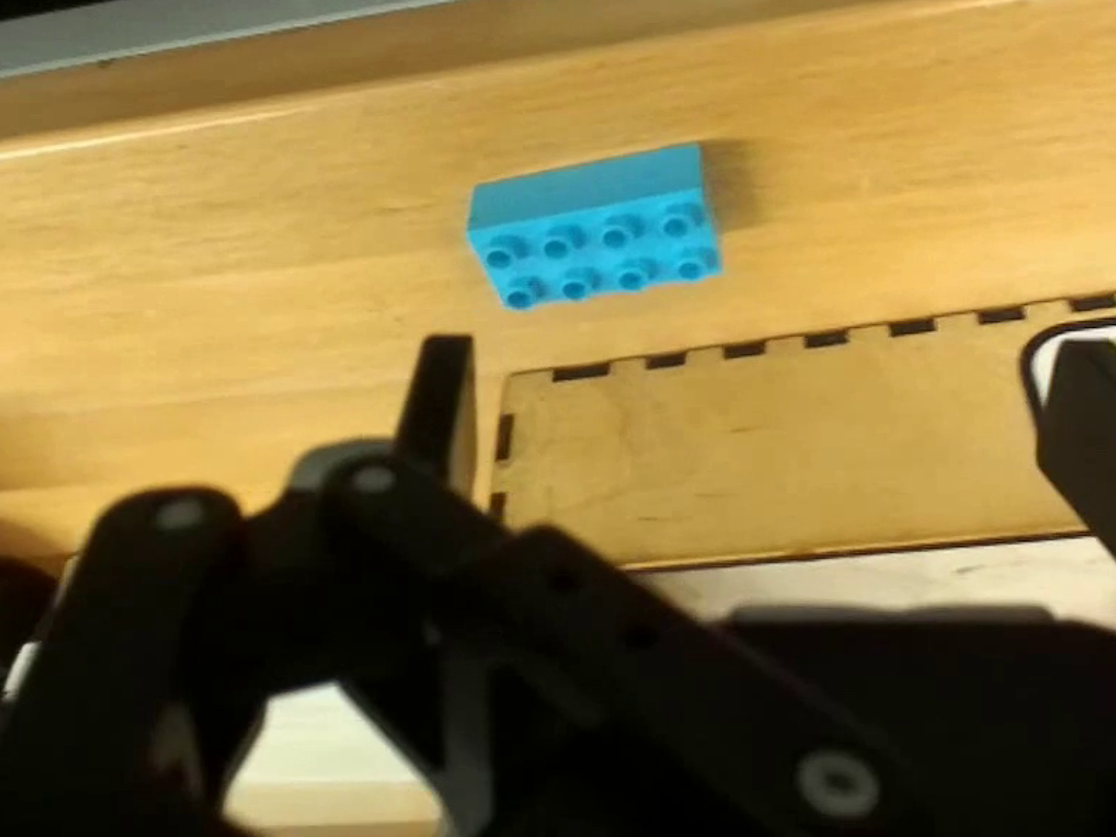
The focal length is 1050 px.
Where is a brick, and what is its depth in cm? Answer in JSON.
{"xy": [595, 227], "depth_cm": 28.6}
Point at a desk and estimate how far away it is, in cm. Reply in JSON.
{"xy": [125, 264], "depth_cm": 33.9}
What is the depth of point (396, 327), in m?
0.35
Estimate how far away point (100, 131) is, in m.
0.30
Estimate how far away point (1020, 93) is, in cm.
27.1
